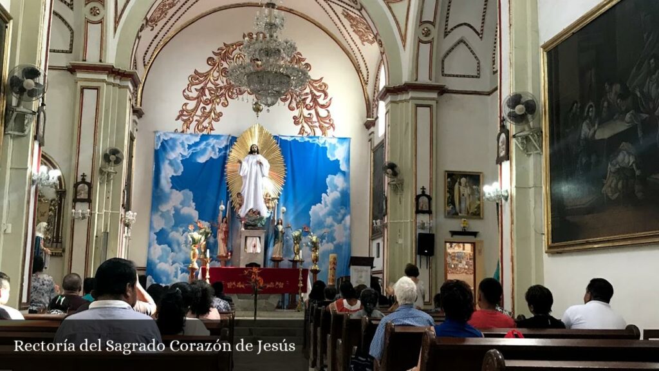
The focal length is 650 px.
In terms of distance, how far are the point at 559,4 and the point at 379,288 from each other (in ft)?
20.7

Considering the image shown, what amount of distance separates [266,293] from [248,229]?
103 inches

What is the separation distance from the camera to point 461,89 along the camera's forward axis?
44.2 feet

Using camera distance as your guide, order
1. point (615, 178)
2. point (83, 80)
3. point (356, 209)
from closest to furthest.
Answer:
point (615, 178), point (83, 80), point (356, 209)

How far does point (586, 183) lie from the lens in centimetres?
618

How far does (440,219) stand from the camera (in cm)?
1291

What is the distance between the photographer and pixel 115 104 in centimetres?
1273

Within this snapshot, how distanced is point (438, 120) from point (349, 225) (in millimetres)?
5026

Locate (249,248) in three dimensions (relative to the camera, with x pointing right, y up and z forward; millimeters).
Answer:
(-1996, -1563, 16078)

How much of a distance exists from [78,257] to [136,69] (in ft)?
20.2

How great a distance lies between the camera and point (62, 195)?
12.4m

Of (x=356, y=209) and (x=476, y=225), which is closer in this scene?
(x=476, y=225)

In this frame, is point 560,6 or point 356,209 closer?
point 560,6

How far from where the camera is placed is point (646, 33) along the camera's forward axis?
17.6 feet

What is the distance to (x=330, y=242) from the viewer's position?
56.5 feet

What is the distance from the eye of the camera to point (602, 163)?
5.95 metres

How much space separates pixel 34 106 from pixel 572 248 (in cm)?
603

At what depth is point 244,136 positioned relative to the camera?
681 inches

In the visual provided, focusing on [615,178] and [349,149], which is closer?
[615,178]

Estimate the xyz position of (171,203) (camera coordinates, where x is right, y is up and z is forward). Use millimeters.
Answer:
(-4100, -476, 16750)

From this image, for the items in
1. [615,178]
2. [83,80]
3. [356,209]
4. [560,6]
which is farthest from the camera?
[356,209]

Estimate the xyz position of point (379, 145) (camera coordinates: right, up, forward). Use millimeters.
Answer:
(1274, 1011, 16484)

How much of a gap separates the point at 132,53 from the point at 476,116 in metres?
7.15
